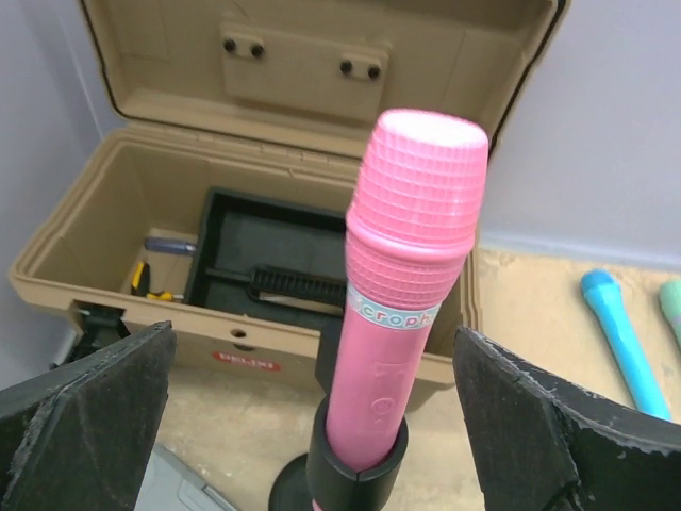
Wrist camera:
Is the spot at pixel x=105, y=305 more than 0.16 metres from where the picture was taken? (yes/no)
yes

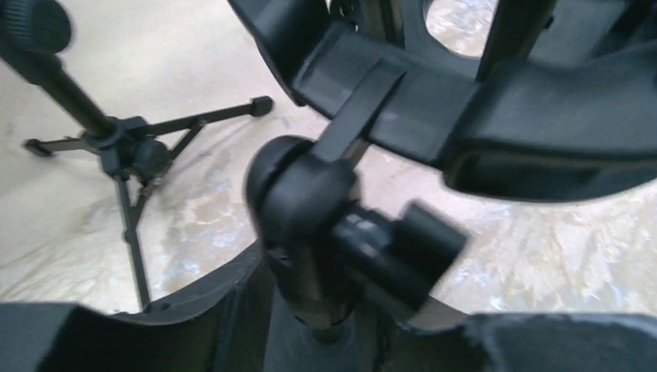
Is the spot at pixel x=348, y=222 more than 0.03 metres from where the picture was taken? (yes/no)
yes

